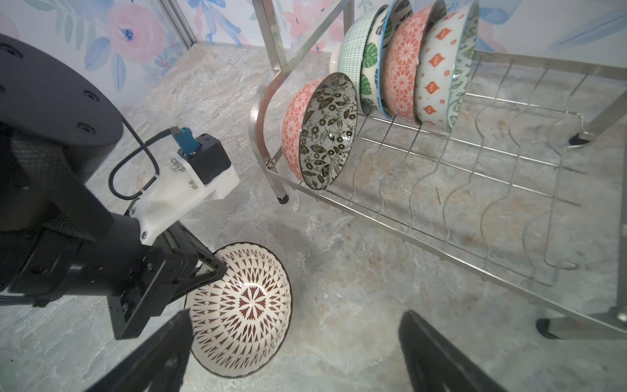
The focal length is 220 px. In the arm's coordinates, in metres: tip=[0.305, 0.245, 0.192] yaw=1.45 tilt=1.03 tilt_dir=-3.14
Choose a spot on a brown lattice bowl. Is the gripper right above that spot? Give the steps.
Brown lattice bowl: at (240, 308)
Where the gripper would land: (328, 331)
Error right in the picture ≈ -0.096 m
Error up in the picture ≈ 0.022 m
Picture right, in the arm's axes = (cos(yaw), sin(yaw)) = (cos(1.45), sin(1.45)) = (0.121, 0.993)
Picture up, in the arm's axes = (-sin(yaw), cos(yaw)) = (-0.993, 0.121)
Move = error right × picture right + error up × picture up = -0.096 × (0.121, 0.993) + 0.022 × (-0.993, 0.121) = (-0.033, -0.093) m
New position = tip + move = (0.305, 0.245) + (-0.033, -0.093) = (0.272, 0.152) m
Length of the move = √((-0.033)² + (-0.093)²) = 0.099 m
Lined up (within 0.02 m)? 0.099 ≥ 0.02, so no
